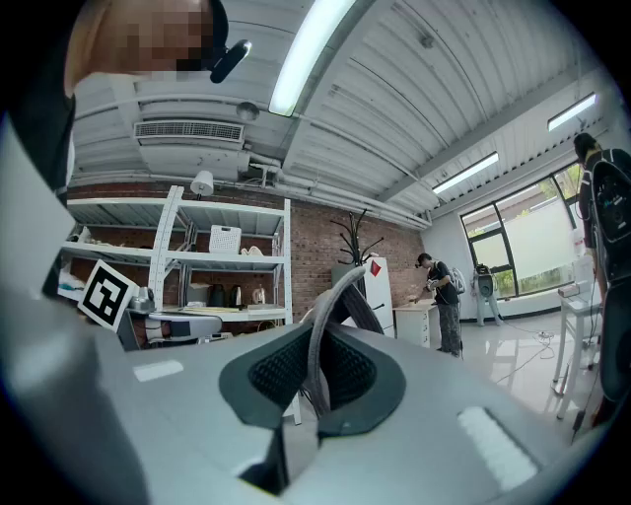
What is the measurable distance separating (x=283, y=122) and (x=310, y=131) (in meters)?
0.320

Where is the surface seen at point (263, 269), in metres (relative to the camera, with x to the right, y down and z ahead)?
(-0.616, 0.217, 1.623)

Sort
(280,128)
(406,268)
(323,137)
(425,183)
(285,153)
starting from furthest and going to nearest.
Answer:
(406,268)
(425,183)
(285,153)
(323,137)
(280,128)

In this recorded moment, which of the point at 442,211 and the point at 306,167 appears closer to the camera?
the point at 306,167

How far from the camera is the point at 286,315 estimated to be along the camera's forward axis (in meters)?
1.039

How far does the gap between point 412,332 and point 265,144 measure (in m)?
3.408

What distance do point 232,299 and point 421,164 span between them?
121.07 inches

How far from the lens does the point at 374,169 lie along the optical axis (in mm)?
2048

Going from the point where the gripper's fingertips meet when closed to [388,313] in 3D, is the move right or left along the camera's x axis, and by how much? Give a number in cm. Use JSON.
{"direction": "right", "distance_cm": 83.0}

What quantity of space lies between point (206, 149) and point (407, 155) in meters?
2.525

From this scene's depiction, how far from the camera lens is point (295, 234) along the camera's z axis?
2.000 meters

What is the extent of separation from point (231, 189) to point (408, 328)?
3363mm

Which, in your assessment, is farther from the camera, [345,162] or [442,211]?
[442,211]

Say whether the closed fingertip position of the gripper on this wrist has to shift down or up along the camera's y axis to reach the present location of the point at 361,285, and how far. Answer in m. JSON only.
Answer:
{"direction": "down", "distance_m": 0.179}

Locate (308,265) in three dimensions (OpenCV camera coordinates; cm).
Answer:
(-13.1, 20.0, 195.3)

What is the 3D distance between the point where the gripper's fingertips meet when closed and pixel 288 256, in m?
1.088

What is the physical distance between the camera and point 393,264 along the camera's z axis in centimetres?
272.0

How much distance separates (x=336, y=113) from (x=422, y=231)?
141.57 inches

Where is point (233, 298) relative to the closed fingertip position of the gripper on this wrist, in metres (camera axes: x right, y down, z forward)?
(-0.801, 0.401, 1.163)

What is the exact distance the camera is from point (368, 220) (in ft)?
8.987

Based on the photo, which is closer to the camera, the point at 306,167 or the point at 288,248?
the point at 288,248

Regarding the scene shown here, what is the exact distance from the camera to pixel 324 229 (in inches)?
88.20

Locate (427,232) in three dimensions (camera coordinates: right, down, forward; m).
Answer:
(2.890, -0.487, 3.402)

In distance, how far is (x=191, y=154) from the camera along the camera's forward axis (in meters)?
1.148

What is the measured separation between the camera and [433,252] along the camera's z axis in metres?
3.243

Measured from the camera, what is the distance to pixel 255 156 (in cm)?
152.0

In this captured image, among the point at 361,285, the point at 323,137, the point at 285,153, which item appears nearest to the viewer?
the point at 361,285
